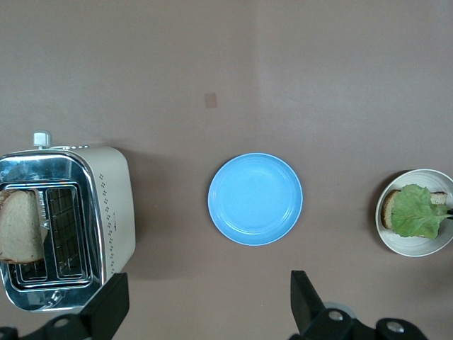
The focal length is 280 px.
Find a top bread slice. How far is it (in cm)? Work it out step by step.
Pixel: (21, 240)
Edges: (21, 190), (21, 263)
Size in the image = 263 - 190 = 73 px
True size ≈ 10.2 cm
Distance = focal length · true size / size in the image = 280 · 10.2 / 73 = 39.1 cm
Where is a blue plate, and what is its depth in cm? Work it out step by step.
Pixel: (255, 197)
Edges: (208, 199), (302, 199)
Size in the image = 302 - 208 = 94 px
True size ≈ 19.9 cm
Distance = focal length · true size / size in the image = 280 · 19.9 / 94 = 59.3 cm
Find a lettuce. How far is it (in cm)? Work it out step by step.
Pixel: (415, 217)
Edges: (394, 197), (437, 230)
Size in the image = √((437 - 394)² + (230 - 197)²) = 54 px
True size ≈ 11.4 cm
Distance = focal length · true size / size in the image = 280 · 11.4 / 54 = 59.1 cm
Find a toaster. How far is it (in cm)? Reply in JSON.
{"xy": [79, 184], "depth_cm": 39.5}
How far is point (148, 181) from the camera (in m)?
0.581
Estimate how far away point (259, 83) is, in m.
0.563
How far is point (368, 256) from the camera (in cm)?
62.7
